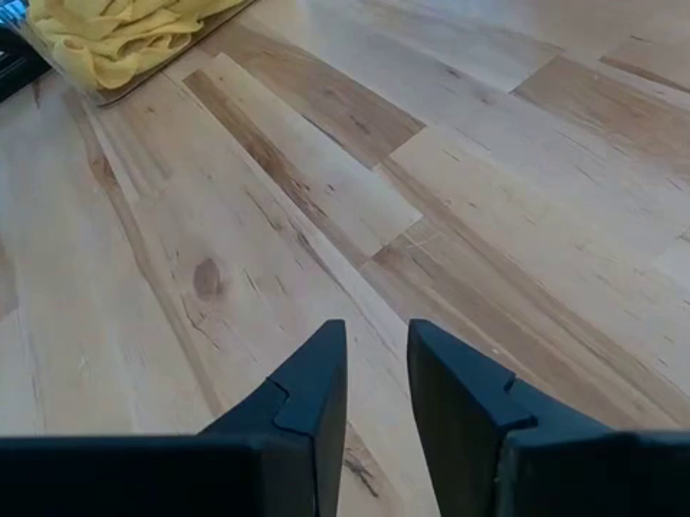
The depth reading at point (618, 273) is 188 millimetres.
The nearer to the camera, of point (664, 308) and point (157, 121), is point (664, 308).
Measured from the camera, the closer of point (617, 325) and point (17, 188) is point (617, 325).
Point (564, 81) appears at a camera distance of 256 millimetres.
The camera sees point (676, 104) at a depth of 224 millimetres.
